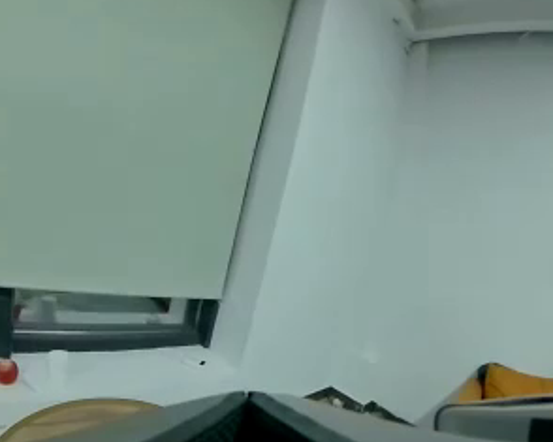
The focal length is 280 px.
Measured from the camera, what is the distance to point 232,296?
1.252 metres

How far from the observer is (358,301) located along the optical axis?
1.800 metres

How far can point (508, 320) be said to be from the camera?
1.320m

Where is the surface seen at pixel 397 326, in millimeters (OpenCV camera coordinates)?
(794, 660, 1702)

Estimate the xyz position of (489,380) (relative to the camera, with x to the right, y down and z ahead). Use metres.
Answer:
(1.127, 0.782, 1.164)

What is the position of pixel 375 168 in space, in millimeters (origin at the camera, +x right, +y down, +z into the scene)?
(602, -327, 1721)

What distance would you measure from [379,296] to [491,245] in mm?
766

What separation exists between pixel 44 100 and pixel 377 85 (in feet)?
5.515

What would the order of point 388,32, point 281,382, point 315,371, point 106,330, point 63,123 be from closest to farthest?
point 63,123 → point 106,330 → point 281,382 → point 315,371 → point 388,32

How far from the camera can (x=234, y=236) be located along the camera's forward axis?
1.275 meters

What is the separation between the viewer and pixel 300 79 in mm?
1248

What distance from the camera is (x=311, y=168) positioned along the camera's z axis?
1.291 m

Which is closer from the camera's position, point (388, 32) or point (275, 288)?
point (275, 288)

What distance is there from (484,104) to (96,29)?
2.112 m

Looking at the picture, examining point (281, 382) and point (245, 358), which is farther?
point (281, 382)

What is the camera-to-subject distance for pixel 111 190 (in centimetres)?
87.5

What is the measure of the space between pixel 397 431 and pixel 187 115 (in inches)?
45.19

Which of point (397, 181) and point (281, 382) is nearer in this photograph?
point (281, 382)

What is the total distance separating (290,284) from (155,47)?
3.672 ft

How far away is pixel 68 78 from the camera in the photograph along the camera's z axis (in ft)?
2.390

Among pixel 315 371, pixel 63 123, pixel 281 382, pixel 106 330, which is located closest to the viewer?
pixel 63 123

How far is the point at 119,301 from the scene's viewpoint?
4.357 ft

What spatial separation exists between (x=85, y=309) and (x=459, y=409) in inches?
60.06
